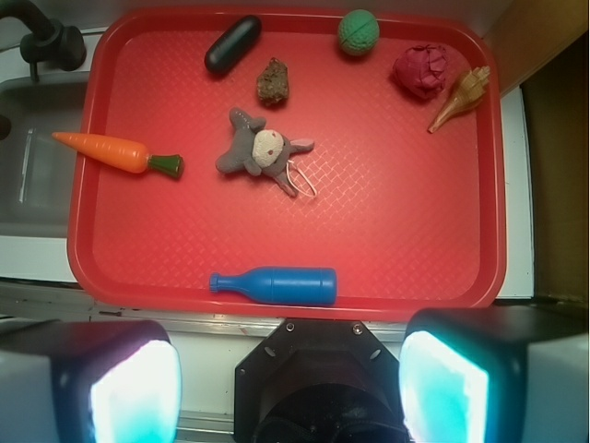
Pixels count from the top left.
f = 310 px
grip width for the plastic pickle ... 0.028 m
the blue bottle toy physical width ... 0.031 m
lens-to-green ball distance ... 0.276 m
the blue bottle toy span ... 0.111 m
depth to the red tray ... 0.287 m
